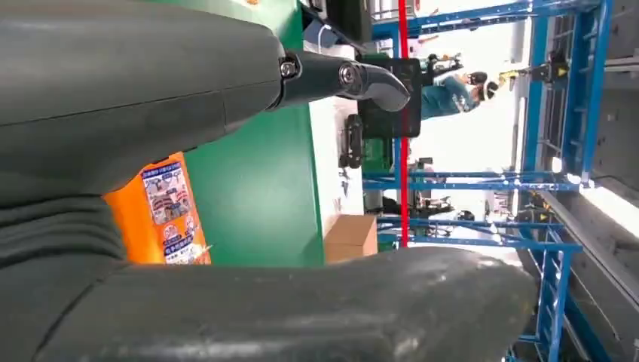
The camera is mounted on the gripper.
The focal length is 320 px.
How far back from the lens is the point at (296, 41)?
It's about 706 millimeters away.
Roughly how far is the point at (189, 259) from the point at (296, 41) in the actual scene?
About 552 millimeters.
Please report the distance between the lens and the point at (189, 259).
I'd estimate 317 millimeters.
